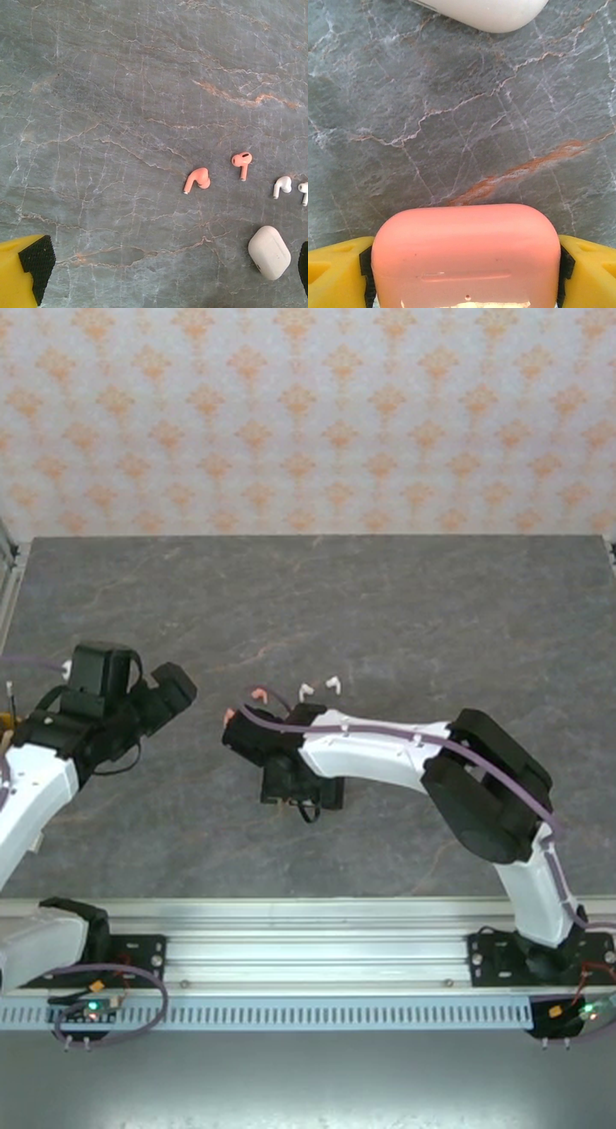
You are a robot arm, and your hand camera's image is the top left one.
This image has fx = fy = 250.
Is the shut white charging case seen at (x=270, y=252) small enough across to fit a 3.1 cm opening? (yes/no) No.
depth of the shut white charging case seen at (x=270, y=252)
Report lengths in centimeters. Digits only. 28.4
